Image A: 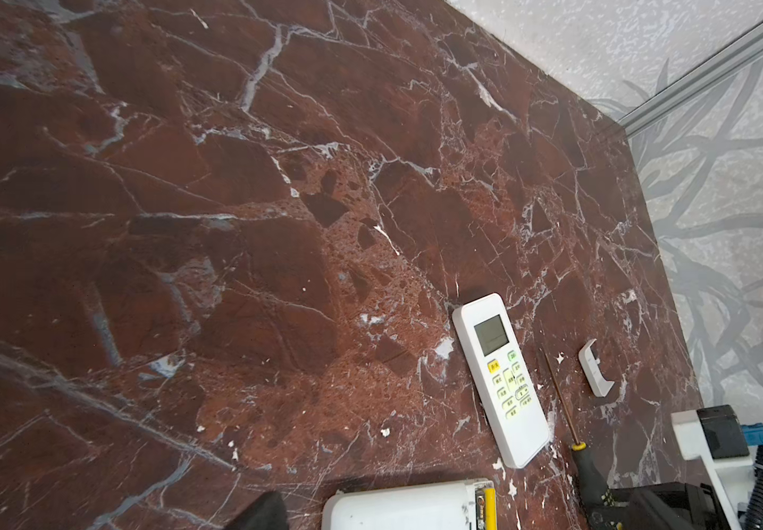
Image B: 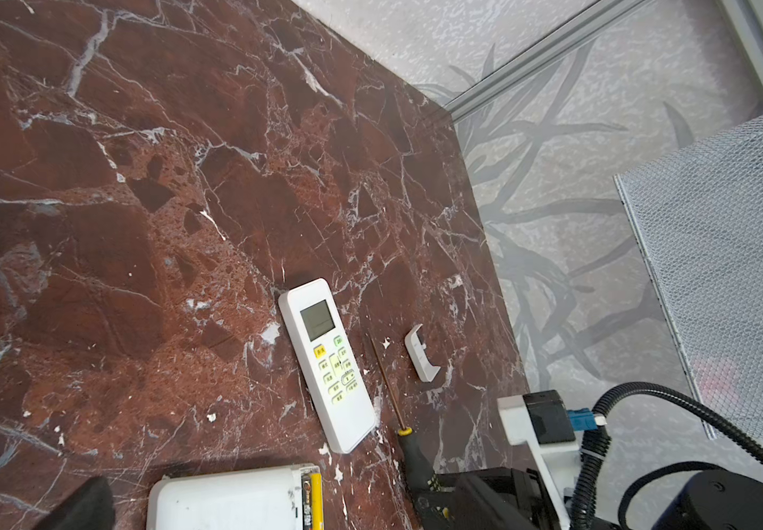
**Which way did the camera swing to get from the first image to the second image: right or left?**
right

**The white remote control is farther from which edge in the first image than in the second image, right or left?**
left

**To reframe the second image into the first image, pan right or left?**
left

